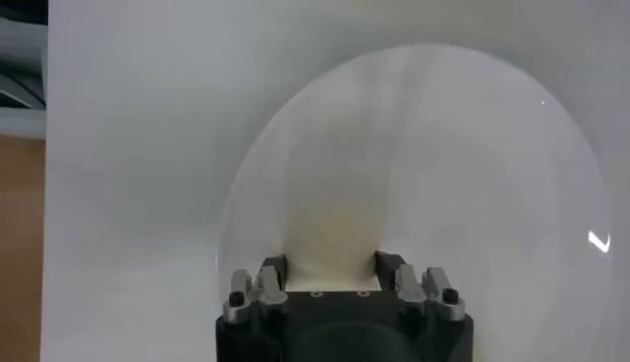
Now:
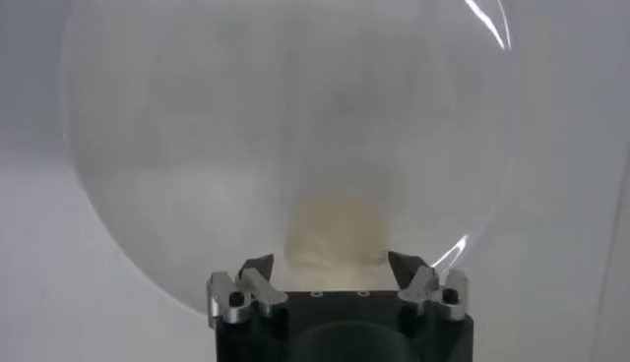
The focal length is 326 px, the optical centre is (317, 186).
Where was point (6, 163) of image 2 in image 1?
[153, 305]
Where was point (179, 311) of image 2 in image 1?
out of view
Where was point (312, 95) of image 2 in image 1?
[419, 238]
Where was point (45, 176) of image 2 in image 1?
[183, 316]
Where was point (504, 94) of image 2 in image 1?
[593, 230]
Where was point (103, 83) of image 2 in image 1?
[243, 235]
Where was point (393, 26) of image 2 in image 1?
[492, 174]
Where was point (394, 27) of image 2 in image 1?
[493, 175]
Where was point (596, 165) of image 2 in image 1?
out of view
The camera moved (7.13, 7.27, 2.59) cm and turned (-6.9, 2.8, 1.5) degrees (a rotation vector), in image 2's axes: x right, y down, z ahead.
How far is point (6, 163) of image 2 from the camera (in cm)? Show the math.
In image 1: (153, 305)
Lens distortion: small
Corrected for the turn = (153, 305) rotated by (6.9, -2.8, -1.5) degrees = (142, 269)
Disparity in x = 142 - 6 = 136 px
Pixels from centre = 142 - 317 = -175 px
Depth = (focal length * move right - pixels from centre * move ahead) / disparity = (326 * 7.13 - (-175) * 2.59) / 136 = (2324.38 - (-453.25)) / 136 = 2777.63 / 136 = 20.4 cm
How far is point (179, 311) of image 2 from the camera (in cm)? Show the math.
In image 1: out of view, so can't triangulate
Estimated depth ~ 24.1 cm
